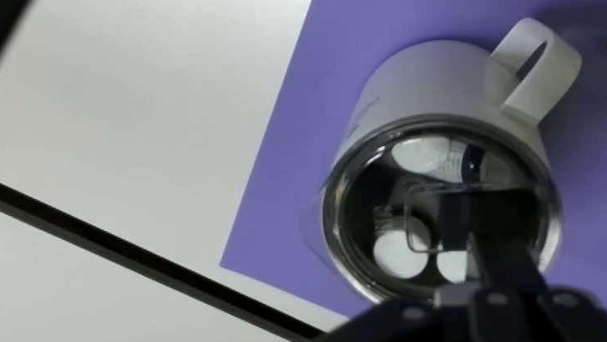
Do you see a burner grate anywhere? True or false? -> false
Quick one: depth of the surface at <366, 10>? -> Roughly 27.7cm from the viewpoint.
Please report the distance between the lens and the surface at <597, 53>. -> I'd estimate 25.9cm.
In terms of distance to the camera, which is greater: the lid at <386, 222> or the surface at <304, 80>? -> I'd go with the surface at <304, 80>.
